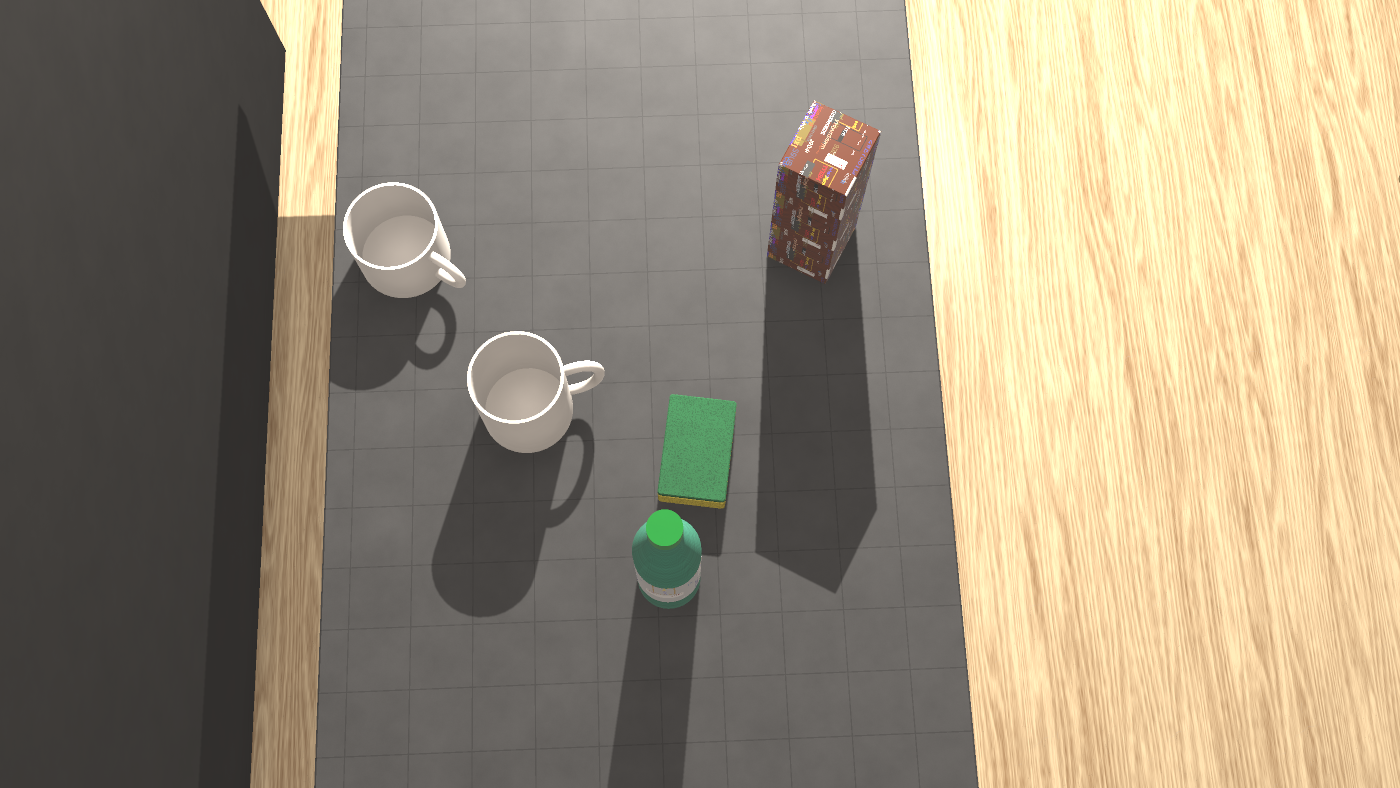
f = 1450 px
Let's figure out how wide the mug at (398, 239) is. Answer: 0.09 m
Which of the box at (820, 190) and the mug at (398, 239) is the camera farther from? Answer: The mug
